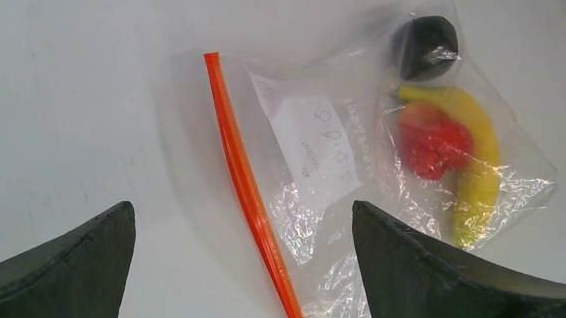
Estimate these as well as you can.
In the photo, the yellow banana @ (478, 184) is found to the right of the gripper.
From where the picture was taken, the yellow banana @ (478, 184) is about 13.6 inches away.
